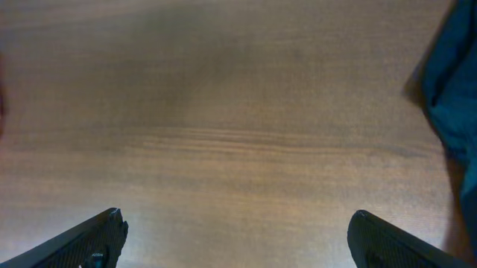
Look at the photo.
Operator: Need the left-right offset of the navy cloth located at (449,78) wrt the fingertips. (in mm) No need to be exact. Positive means left.
Robot: -267
Operator: How far ahead of your fingertips is the navy cloth, counting only the way the gripper faces? (in mm) No need to be exact.
Robot: 233
Operator: What is the up/down distance the TCP must travel in the tool frame to align with the navy cloth? (in mm) No need to be exact. Use signs: + is up.
Robot: 9
